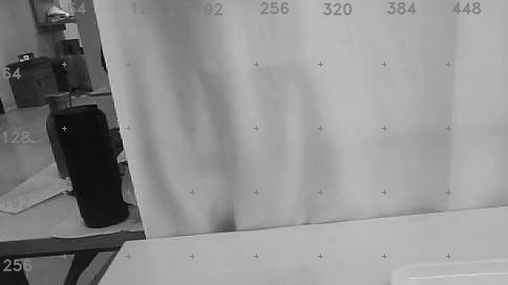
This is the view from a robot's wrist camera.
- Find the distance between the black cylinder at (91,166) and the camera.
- 840 millimetres
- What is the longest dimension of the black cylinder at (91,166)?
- 202 millimetres
